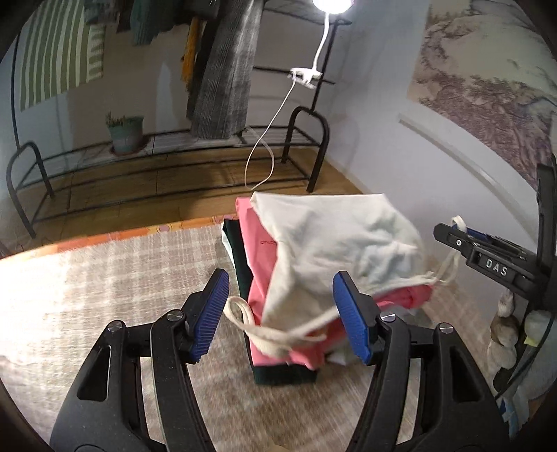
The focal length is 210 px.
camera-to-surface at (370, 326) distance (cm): 7.1
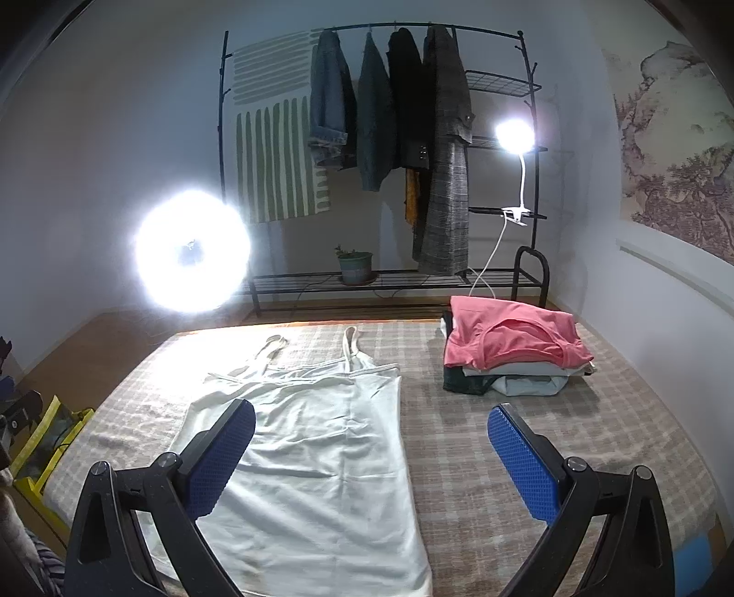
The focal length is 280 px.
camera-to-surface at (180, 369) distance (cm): 54.5
